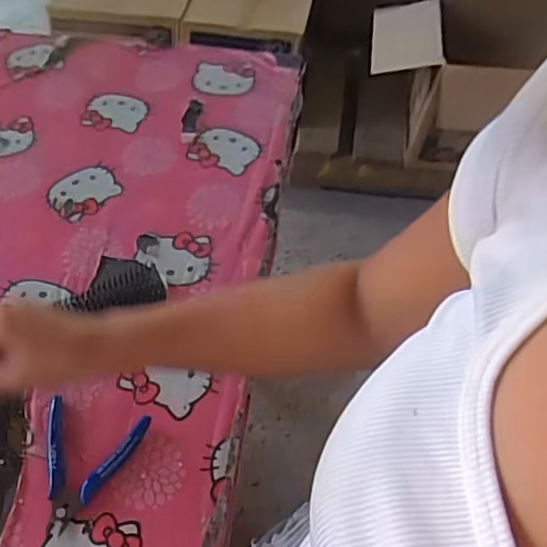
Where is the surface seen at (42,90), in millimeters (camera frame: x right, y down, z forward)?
(-306, -232, 798)

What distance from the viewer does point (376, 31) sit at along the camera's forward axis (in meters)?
1.846

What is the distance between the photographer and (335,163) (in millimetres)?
1931

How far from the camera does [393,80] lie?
184.7 centimetres

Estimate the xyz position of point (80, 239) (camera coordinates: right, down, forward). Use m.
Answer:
(-0.206, -0.036, 0.625)

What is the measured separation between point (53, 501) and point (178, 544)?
0.106 metres

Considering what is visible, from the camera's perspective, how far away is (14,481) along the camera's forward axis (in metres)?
0.438

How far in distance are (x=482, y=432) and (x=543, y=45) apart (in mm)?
1963

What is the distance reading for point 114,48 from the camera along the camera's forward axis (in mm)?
871

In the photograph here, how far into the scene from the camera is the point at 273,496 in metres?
1.386

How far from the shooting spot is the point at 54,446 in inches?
17.80

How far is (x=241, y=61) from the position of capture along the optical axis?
878 millimetres

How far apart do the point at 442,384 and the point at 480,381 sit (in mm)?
16

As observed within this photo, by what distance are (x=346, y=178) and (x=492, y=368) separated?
5.869ft

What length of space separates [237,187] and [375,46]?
123.1 centimetres

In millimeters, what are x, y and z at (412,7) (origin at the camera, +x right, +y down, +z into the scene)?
(323, -664, 1918)

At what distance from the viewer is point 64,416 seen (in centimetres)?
47.8
